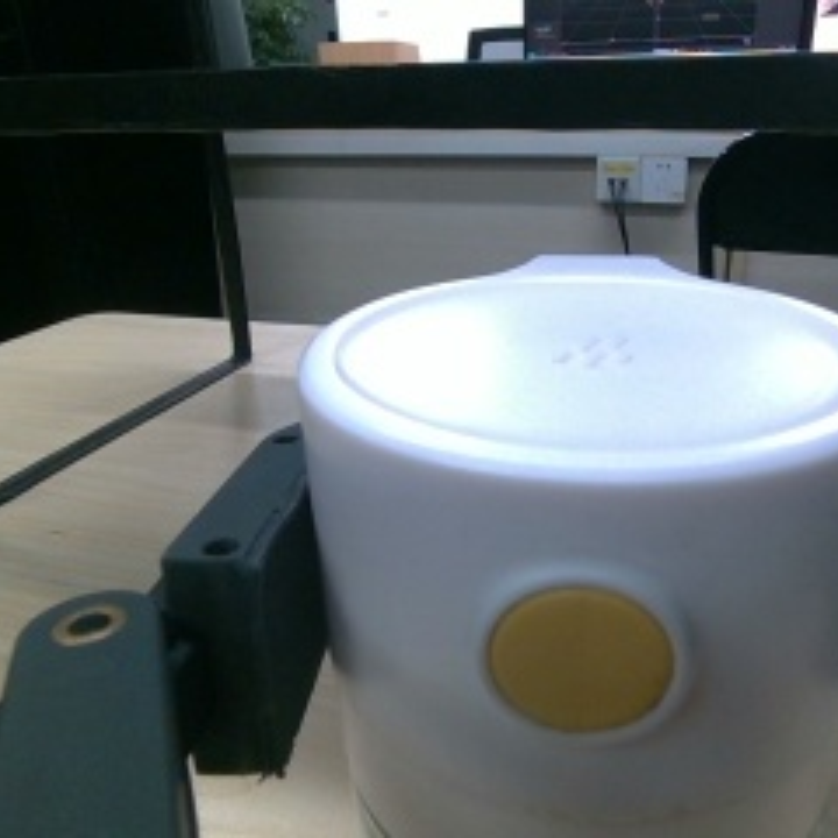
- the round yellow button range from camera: 7 centimeters.
